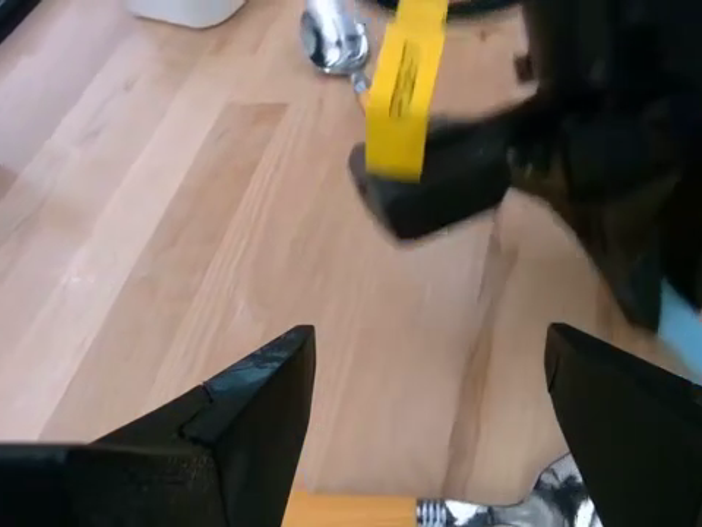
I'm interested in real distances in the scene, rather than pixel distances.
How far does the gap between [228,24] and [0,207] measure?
210 millimetres

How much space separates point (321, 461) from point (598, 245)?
12.9cm

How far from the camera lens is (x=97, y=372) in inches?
9.32

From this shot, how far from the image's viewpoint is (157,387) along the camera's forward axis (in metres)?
0.223

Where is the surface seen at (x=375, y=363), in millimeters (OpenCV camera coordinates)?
(10, 42, 198)

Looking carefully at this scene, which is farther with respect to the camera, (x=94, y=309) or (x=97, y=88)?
(x=97, y=88)

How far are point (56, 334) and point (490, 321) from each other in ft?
0.731

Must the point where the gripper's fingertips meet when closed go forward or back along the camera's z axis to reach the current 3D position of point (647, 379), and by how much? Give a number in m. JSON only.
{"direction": "back", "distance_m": 0.036}

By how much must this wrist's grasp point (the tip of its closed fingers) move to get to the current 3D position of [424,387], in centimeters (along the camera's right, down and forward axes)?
(1.2, 2.9, 7.8)

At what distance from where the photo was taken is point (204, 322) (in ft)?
0.768

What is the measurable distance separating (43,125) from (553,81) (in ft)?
1.263

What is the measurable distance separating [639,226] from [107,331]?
0.798 ft

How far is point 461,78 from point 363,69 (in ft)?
0.212

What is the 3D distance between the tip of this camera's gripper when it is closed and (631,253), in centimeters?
8.1

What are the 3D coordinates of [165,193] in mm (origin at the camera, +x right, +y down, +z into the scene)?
(-111, -42, 292)

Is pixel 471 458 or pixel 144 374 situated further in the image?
pixel 144 374

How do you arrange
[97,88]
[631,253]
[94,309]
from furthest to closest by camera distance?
[97,88], [94,309], [631,253]

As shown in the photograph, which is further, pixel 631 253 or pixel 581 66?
pixel 631 253

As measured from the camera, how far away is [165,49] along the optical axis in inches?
15.10

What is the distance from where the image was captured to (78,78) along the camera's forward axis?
0.398 m

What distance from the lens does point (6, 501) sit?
1.50 inches

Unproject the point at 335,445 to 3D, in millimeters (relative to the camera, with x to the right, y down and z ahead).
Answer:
(-6, 71, 185)

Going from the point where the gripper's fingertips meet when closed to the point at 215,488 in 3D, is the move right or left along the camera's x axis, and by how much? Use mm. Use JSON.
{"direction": "left", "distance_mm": 34}

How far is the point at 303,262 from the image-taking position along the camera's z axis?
23.6 centimetres

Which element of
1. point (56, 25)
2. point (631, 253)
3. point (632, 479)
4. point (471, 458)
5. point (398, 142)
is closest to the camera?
point (632, 479)

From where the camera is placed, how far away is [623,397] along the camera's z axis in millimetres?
72

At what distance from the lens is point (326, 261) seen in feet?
0.762
